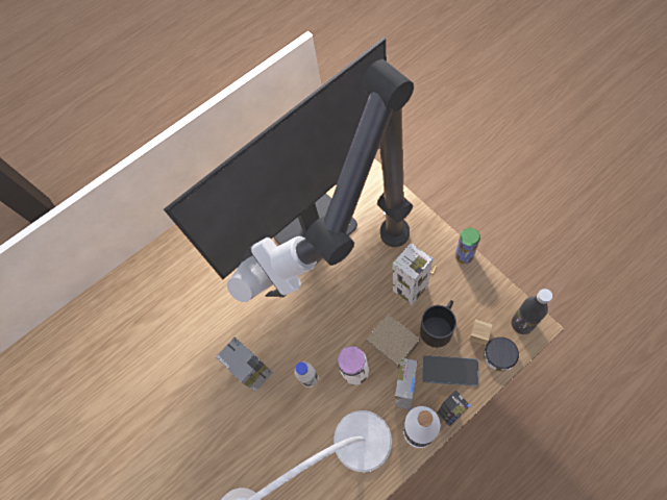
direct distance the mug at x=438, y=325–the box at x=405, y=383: 0.28 meters
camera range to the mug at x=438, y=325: 1.40 meters
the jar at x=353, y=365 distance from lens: 1.23 meters
